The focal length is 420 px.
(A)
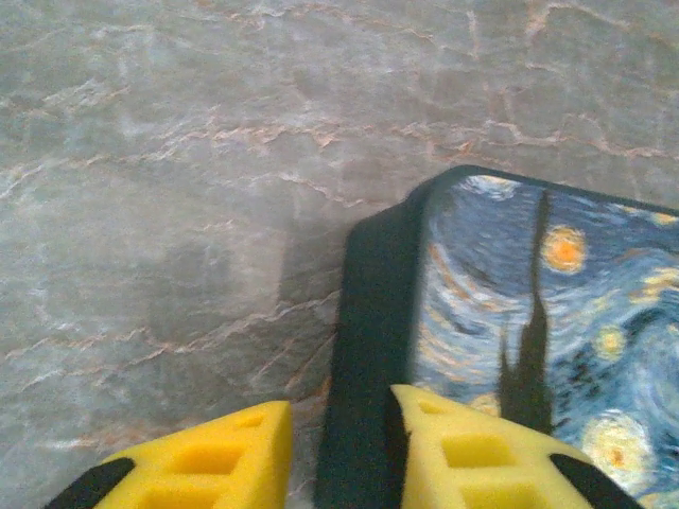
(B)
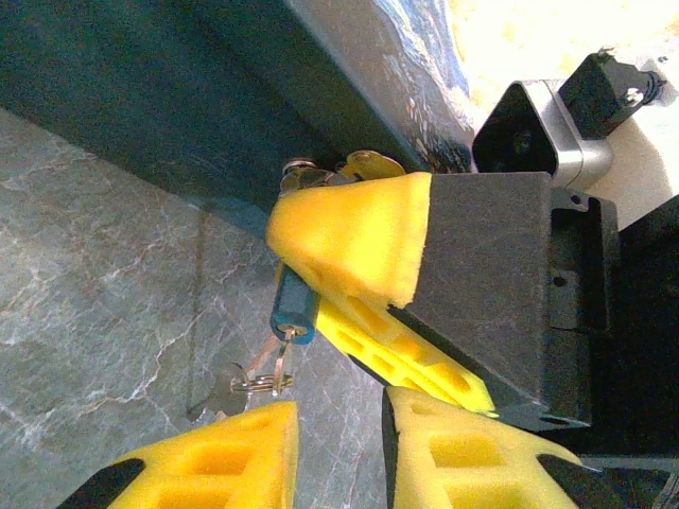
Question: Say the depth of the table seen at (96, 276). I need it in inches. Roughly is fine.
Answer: 4 inches

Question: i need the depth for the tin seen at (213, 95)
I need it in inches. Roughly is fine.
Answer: 4 inches

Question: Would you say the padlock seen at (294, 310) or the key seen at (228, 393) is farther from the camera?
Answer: The key

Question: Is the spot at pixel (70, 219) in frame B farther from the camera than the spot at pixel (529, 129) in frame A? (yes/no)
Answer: No

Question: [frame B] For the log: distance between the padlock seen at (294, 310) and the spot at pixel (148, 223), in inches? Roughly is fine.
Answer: 2 inches

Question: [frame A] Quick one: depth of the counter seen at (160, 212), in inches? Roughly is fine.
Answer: 6 inches

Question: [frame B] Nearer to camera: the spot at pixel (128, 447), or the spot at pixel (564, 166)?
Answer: The spot at pixel (128, 447)

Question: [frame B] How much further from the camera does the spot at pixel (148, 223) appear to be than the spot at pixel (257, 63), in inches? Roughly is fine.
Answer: 2 inches

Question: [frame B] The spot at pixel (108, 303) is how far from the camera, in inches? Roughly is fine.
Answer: 4 inches

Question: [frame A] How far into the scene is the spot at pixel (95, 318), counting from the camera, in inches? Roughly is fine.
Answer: 5 inches

